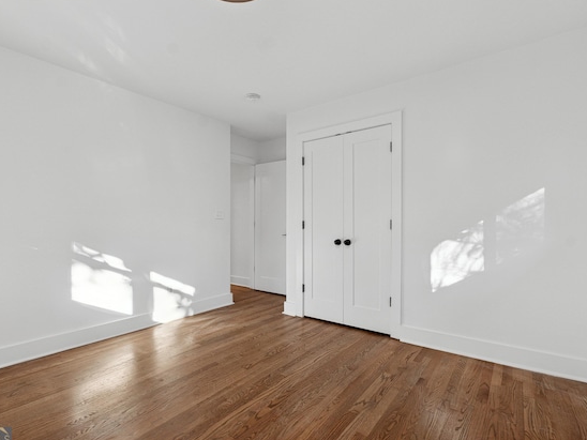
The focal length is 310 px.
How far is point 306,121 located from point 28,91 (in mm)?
2781

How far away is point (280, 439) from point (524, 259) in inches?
90.9

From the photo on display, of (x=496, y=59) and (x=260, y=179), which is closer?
(x=496, y=59)

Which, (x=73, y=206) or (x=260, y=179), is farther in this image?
(x=260, y=179)

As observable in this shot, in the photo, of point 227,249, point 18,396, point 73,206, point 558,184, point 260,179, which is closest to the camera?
point 18,396

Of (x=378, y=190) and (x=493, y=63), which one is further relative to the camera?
(x=378, y=190)

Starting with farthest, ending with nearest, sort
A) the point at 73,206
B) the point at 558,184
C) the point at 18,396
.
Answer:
the point at 73,206 > the point at 558,184 > the point at 18,396

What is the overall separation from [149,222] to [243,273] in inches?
99.1

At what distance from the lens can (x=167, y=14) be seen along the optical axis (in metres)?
2.15

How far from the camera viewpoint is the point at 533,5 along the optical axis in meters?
2.14

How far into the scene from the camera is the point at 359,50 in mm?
2651

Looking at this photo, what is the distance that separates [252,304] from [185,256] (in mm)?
1246

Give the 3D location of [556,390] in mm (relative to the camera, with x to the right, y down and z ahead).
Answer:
(1842, 1195, 2238)

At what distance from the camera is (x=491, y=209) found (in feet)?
8.95

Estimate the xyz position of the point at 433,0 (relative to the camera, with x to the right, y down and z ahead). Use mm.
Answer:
(907, -1429, 2066)

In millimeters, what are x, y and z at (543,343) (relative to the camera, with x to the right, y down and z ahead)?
(1968, 972, 2513)

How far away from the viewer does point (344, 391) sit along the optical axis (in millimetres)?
2197

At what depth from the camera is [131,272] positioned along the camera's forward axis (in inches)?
134

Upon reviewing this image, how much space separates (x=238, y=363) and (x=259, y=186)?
337 centimetres

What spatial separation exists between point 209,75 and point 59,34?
1192mm

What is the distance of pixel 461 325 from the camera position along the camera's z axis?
2869 millimetres

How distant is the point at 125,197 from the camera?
337 centimetres

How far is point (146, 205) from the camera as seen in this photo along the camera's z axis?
357cm
